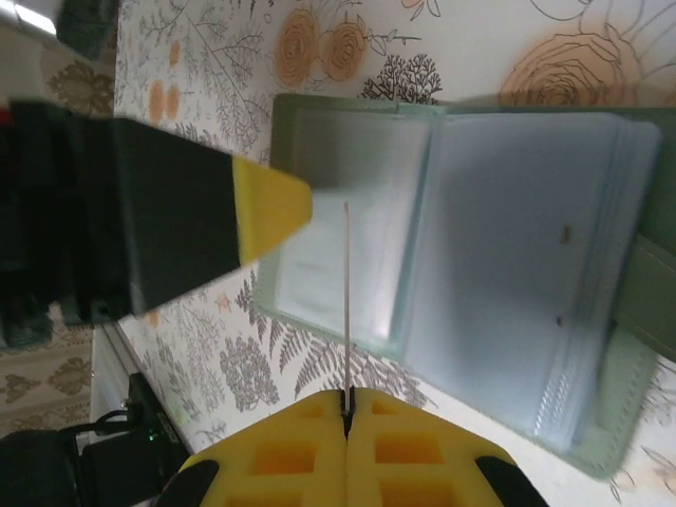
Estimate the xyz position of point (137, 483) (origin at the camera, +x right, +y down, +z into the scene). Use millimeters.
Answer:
(-175, 198, 350)

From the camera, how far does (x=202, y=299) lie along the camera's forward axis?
323 millimetres

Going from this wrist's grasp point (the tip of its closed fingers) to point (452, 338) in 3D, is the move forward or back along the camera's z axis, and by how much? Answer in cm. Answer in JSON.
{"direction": "forward", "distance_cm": 4.8}

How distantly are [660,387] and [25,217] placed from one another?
0.18 metres

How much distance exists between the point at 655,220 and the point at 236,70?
24.9 cm

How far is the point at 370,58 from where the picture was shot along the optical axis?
0.18 meters

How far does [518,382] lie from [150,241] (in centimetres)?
12.0

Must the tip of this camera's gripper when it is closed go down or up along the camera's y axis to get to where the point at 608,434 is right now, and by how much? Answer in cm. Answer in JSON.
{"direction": "down", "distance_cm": 1.8}

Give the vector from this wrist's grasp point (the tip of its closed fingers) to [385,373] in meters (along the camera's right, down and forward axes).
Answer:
(0.018, 0.018, 0.091)

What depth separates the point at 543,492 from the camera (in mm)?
135

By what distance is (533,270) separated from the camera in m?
0.12

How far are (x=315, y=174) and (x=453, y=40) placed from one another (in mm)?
80

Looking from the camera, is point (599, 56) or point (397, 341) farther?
point (397, 341)

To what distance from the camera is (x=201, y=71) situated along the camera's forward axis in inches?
12.09

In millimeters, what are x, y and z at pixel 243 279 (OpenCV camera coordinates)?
(-65, 17, 274)

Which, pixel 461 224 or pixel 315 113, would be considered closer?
pixel 461 224

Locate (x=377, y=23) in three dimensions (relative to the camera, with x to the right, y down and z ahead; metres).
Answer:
(0.016, -0.100, 0.178)

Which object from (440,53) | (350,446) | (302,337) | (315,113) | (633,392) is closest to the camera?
(350,446)

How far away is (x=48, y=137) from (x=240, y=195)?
0.05 metres

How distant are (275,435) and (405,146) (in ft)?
0.40

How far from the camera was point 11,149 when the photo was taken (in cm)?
11.1

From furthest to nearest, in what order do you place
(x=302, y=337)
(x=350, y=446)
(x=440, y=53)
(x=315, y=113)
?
(x=302, y=337) > (x=315, y=113) > (x=440, y=53) > (x=350, y=446)

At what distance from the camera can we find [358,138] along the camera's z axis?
0.579ft

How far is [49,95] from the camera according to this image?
1.617ft

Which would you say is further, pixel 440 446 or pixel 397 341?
pixel 397 341

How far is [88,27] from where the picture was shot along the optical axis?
137 millimetres

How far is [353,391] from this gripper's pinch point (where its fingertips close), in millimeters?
9
